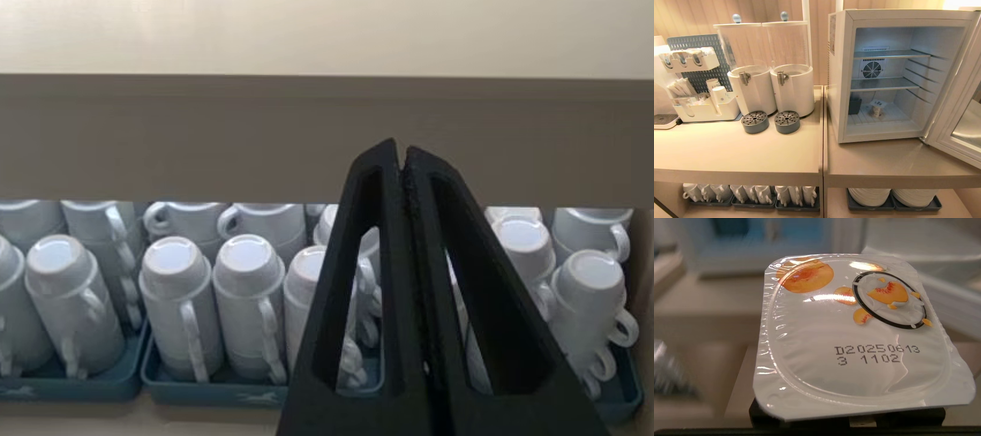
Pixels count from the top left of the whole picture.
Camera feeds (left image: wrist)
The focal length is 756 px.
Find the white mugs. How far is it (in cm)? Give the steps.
Location: (59, 295)
Edges: (40, 319), (107, 288)
Apparent span = √((107 - 40)² + (319 - 288)²) = 74 px
Real span ≈ 7.4 cm
Distance = focal length × real span / apparent span = 756 × 7.4 / 74 = 75.6 cm
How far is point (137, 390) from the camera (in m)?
0.84
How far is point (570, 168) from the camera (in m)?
0.45
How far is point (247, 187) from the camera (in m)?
0.47
